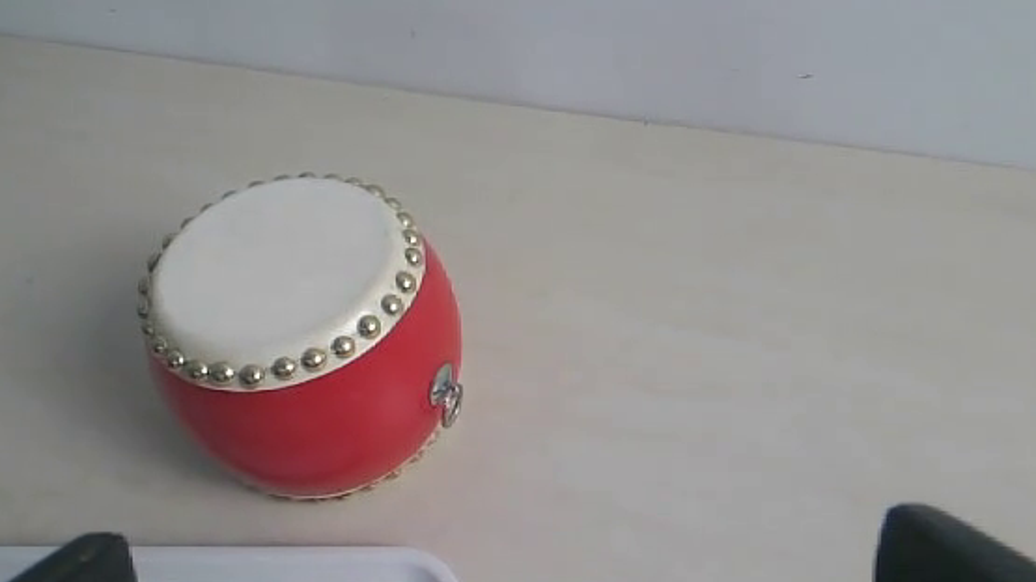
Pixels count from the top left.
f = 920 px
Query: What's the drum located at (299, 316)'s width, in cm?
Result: 13
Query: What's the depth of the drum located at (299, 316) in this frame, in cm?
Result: 37
